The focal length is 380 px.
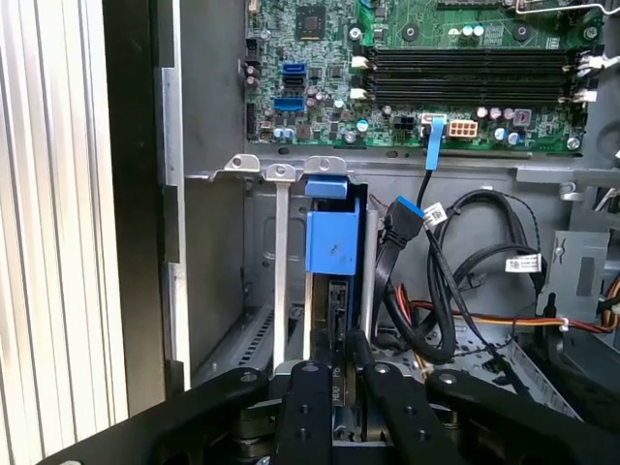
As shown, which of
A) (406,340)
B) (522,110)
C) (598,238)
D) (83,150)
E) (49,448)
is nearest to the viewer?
(406,340)

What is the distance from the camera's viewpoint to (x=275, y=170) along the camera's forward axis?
158 mm

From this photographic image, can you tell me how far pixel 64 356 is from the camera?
0.384 metres

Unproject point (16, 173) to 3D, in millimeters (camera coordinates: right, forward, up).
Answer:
(-275, 354, 59)

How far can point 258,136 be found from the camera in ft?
0.981

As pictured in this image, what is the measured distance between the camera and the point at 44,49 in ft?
1.078

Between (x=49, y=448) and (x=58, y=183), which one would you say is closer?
(x=58, y=183)

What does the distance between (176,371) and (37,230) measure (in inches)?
11.21

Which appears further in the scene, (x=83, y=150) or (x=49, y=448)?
(x=49, y=448)

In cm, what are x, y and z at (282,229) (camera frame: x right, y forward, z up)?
(-1.2, 16.7, 0.3)

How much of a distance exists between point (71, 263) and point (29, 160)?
10.2cm

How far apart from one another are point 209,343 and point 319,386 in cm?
15.4

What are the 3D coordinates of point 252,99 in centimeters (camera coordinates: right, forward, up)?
(-4.5, 29.3, 10.6)

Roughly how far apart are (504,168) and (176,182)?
0.247 metres

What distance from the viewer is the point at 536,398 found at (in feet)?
0.748

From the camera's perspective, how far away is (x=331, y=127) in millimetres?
289

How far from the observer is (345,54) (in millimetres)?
280

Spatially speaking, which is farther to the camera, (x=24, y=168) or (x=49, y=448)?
(x=49, y=448)

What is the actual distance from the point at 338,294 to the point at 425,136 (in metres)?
0.162

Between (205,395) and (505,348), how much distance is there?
0.269 m

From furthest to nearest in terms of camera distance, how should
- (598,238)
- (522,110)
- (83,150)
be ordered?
(83,150) > (522,110) > (598,238)

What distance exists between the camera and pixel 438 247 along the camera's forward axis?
0.277 meters

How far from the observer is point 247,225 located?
32.6 cm
